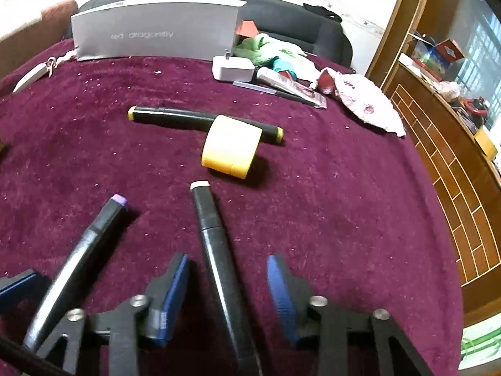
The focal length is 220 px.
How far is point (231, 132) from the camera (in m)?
0.14
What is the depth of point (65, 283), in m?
0.09
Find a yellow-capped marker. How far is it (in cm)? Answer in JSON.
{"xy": [174, 117], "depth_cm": 18.0}
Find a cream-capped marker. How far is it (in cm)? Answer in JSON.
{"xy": [224, 277], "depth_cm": 11.0}
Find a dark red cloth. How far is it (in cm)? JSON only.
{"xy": [345, 220], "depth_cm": 15.8}
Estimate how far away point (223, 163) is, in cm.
14.2
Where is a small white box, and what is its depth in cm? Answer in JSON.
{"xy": [233, 68], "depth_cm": 23.2}
